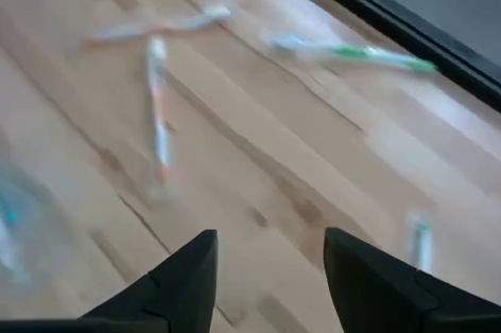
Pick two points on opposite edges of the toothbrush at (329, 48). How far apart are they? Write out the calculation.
Real span ~ 18.6 cm
Edge pixels: (271, 40), (433, 64)
Span in the image = sqrt((433 - 271)**2 + (64 - 40)**2) = 164 px
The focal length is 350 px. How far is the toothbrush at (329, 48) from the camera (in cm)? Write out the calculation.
Depth = focal length * real span / span in the image = 350 * 18.6 / 164 = 39.7 cm
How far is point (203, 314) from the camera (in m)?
0.085
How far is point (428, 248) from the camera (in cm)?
31.4
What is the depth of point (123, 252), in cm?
31.5
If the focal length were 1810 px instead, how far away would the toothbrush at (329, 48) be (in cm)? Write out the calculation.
Depth = focal length * real span / span in the image = 1810 * 18.6 / 164 = 205.3 cm
